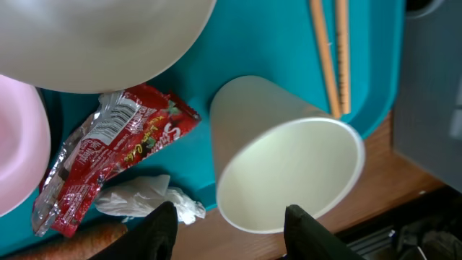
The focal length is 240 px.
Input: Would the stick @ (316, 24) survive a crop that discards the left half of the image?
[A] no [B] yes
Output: B
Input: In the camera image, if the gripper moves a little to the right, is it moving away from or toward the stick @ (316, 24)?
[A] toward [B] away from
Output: A
